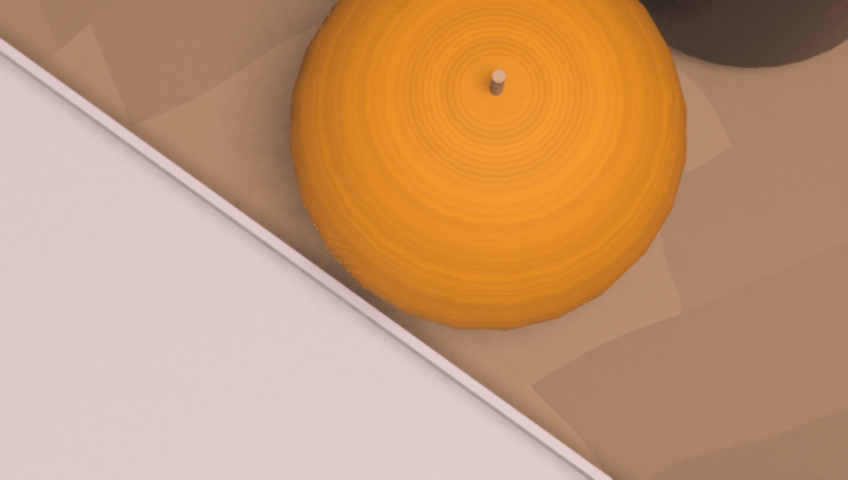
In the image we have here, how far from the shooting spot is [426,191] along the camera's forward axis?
304 millimetres

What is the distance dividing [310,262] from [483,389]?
48mm

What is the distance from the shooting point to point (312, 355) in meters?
0.369

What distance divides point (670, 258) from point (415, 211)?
0.303ft

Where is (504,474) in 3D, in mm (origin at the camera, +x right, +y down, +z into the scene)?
(18, 54, 365)

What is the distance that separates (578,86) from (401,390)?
0.097 metres

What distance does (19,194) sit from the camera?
1.226 ft

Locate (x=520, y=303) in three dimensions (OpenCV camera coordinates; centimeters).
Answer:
(1.9, 1.3, 31.8)

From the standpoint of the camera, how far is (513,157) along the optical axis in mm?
301

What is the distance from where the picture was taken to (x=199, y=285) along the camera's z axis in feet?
1.216

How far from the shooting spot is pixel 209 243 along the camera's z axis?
372 mm

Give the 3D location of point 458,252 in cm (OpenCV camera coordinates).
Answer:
(0.7, 0.2, 30.8)

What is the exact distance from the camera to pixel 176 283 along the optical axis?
0.371m

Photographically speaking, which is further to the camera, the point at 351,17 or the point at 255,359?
the point at 255,359

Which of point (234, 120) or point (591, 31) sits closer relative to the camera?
point (591, 31)

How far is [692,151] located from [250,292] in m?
0.110

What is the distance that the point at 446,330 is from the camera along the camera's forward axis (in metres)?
0.373

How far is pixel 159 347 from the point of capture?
0.369m

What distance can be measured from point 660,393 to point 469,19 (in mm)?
112

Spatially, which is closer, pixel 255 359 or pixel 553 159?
pixel 553 159

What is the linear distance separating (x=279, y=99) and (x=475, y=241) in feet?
0.306
